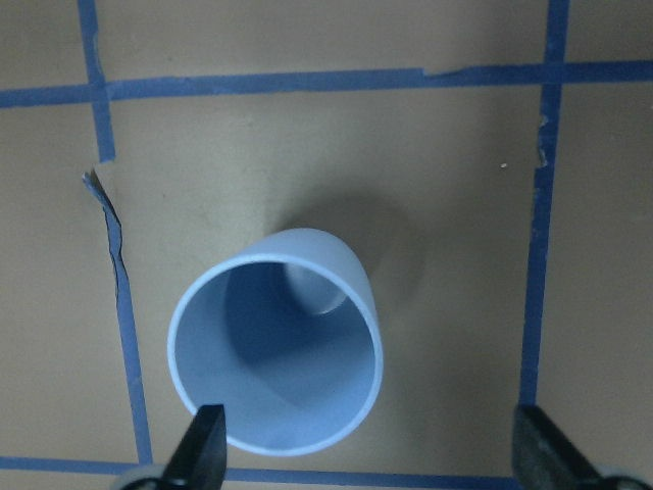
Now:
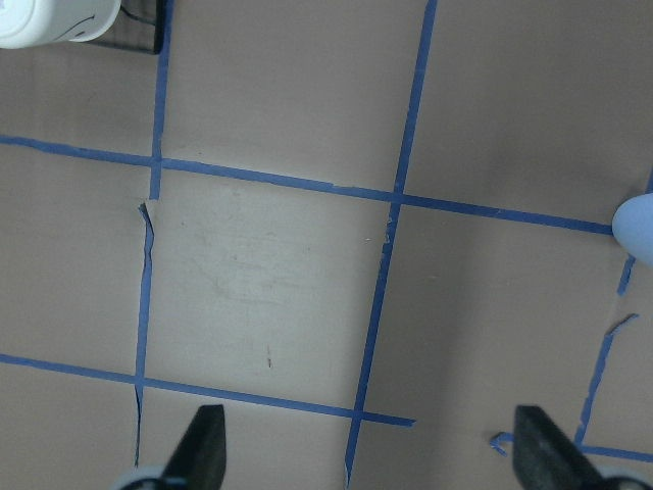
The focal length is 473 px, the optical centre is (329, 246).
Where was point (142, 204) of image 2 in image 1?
[90, 174]
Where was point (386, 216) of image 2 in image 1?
[535, 115]
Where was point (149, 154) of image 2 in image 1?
[83, 79]
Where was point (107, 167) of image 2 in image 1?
[20, 119]
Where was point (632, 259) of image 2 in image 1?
out of view
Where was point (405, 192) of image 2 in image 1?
[568, 58]
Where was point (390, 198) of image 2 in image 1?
[539, 76]
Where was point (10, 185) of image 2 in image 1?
out of view
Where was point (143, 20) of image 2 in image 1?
out of view
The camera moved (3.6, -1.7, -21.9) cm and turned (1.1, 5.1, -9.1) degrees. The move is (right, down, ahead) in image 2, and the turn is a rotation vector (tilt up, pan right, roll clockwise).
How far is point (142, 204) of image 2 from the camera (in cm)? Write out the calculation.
Match in image 1: (90, 174)
Lens distortion: small
Without the rotation = (90, 174) rotated by (-1.1, -5.1, 9.1) degrees = (50, 138)
Parallax in x = 50 - 142 = -92 px
Pixels from centre = 50 - 329 = -279 px
Depth = (focal length * move right - pixels from centre * move ahead) / parallax = (473 * 3.6 - (-279) * (-21.9)) / (-92) = (1702.8 - 6110.1) / (-92) = -4407.3 / (-92) = 47.9 cm
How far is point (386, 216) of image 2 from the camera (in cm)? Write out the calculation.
Match in image 1: (535, 115)
Lens distortion: small
Without the rotation = (535, 115) rotated by (-1.1, -5.1, 9.1) degrees = (502, 159)
Parallax in x = 502 - 386 = 116 px
Pixels from centre = 502 - 329 = 173 px
Depth = (focal length * move right - pixels from centre * move ahead) / parallax = (473 * 3.6 - 173 * (-21.9)) / 116 = (1702.8 - (-3788.7)) / 116 = 5491.5 / 116 = 47.3 cm
